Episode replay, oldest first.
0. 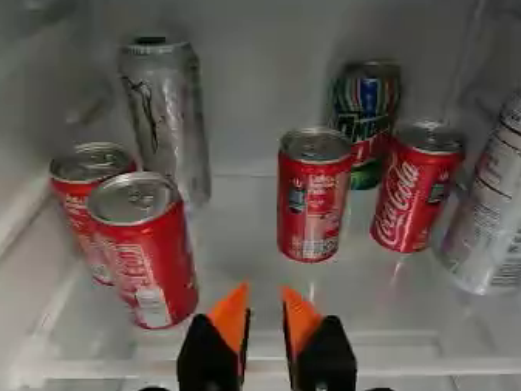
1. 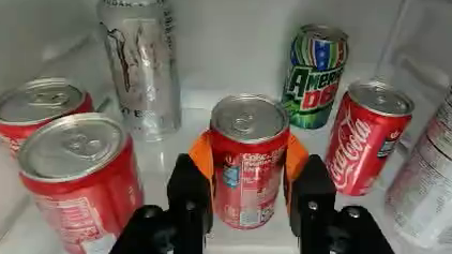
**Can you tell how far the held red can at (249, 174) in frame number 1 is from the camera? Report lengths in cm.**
15.4

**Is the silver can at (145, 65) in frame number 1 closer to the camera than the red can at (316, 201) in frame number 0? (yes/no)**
Yes.

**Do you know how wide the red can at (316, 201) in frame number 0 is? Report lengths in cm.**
5.4

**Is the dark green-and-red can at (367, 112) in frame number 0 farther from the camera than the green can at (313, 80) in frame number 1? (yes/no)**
Yes.

